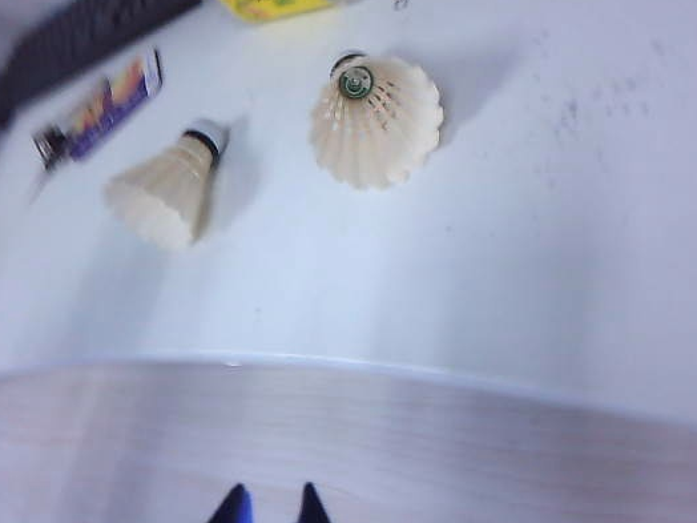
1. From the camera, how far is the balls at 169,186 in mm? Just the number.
352
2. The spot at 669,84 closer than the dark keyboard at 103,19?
yes
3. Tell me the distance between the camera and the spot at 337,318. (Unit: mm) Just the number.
279
